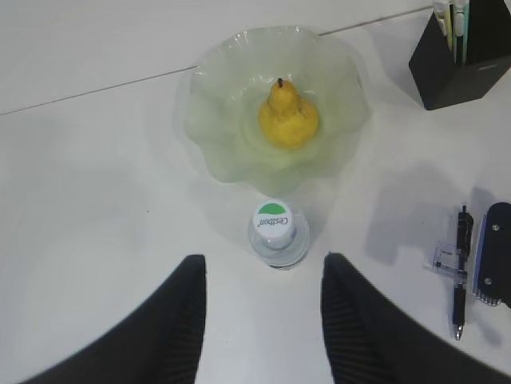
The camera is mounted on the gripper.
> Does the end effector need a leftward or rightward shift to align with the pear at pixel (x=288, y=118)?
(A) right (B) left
A
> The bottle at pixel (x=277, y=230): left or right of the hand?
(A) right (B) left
A
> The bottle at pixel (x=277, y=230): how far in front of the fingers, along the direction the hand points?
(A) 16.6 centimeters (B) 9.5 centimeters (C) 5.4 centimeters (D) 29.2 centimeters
A
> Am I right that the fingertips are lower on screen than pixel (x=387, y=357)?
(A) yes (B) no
B
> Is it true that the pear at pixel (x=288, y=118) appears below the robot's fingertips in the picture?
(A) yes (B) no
B
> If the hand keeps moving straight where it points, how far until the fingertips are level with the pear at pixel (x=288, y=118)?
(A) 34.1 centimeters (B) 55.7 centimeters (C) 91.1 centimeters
A
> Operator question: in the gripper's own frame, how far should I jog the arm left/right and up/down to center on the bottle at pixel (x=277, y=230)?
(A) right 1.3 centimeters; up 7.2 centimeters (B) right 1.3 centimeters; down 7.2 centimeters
B
